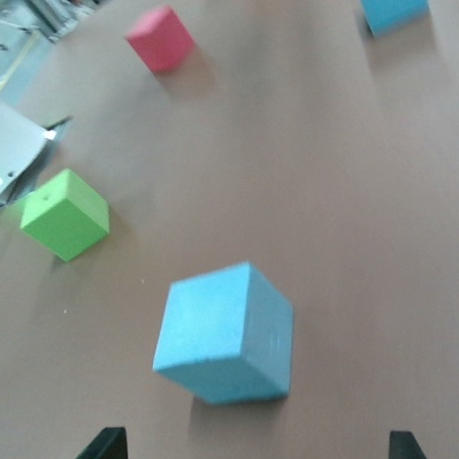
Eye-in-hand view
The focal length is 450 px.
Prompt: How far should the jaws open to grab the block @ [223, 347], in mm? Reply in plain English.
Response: The block @ [223, 347] is approximately 82 mm in width.

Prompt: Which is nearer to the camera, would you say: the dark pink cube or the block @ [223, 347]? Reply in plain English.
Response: Comparing how far the dark pink cube and the block @ [223, 347] are from the camera, the nearer is the block.

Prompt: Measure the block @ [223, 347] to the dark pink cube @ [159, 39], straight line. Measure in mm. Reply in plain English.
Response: The straight-line distance between the block @ [223, 347] and the dark pink cube @ [159, 39] is 587 mm.

